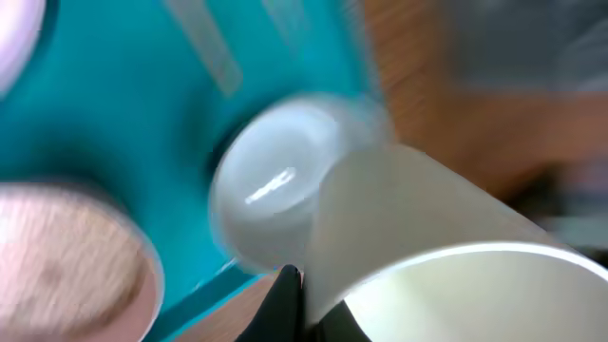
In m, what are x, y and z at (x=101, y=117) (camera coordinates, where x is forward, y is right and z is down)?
(0.173, -0.115, -0.031)

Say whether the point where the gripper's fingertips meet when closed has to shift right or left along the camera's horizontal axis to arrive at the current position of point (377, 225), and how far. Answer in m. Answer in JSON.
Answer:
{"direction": "right", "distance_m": 0.019}

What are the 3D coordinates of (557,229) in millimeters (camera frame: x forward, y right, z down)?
(396, 327, 74)

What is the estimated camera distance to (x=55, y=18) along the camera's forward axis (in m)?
0.152

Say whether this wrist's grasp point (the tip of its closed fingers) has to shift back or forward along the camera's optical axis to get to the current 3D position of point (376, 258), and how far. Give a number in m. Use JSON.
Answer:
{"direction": "back", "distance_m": 0.030}

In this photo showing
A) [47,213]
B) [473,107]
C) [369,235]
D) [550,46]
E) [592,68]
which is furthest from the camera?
[473,107]

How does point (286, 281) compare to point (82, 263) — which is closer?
point (286, 281)

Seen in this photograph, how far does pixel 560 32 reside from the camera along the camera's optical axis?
182 mm

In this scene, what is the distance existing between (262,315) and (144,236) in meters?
0.173

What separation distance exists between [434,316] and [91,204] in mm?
175

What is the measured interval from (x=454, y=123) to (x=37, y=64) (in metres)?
0.321

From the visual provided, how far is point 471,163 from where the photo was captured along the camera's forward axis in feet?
1.106

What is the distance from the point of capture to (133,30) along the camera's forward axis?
167 mm

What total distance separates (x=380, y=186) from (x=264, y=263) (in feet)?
0.446

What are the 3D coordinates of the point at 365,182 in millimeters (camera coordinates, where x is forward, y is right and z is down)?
(107, 21, 4)

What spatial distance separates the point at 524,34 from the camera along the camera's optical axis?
19.7cm

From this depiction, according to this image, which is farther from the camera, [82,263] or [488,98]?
[488,98]

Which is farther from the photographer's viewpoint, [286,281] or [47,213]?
[47,213]

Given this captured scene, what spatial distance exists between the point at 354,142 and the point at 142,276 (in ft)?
0.535

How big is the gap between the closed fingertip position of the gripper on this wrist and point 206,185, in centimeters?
13.7

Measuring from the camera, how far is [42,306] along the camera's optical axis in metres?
0.179

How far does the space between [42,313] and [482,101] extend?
15.48 inches

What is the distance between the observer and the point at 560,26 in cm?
18.0

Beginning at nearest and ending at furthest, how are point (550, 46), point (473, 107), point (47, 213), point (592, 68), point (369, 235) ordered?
point (369, 235) < point (47, 213) < point (550, 46) < point (592, 68) < point (473, 107)

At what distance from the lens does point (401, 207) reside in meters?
0.079

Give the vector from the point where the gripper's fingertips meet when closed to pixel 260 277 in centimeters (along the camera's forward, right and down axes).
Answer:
(16.6, -3.7, 5.6)

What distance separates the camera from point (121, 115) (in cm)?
17.7
